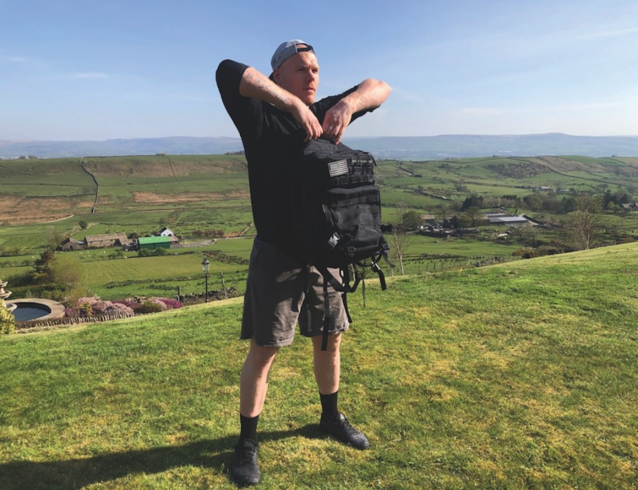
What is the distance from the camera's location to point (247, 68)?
2.45 meters

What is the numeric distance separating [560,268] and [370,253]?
9561 millimetres

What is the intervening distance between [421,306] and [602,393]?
130 inches

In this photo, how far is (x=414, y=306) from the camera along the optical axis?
7.10m

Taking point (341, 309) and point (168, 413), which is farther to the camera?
point (168, 413)

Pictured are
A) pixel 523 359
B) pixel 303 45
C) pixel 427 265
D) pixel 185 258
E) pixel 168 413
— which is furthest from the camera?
pixel 185 258

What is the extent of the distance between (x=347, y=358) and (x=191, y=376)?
185cm

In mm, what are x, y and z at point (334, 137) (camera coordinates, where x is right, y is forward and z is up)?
(106, 2781, 741)

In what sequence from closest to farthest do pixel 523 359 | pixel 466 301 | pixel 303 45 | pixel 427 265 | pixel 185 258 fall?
pixel 303 45 < pixel 523 359 < pixel 466 301 < pixel 427 265 < pixel 185 258

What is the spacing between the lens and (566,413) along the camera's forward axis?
12.0ft

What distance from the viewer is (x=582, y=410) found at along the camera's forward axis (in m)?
3.70

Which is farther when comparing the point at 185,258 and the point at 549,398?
the point at 185,258

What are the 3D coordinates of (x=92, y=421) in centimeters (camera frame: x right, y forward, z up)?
(-208, 370, -162)

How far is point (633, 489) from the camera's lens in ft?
8.91

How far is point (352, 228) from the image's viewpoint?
8.16 ft

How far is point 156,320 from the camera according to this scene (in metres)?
8.52

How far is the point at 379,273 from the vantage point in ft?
9.36

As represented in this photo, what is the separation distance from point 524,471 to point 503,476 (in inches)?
7.3

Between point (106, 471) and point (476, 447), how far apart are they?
9.29 ft

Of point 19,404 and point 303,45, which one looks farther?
point 19,404

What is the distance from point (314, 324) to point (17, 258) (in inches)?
3153

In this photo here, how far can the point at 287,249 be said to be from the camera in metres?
2.77

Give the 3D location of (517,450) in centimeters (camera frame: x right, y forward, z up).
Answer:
(156, 317, -162)
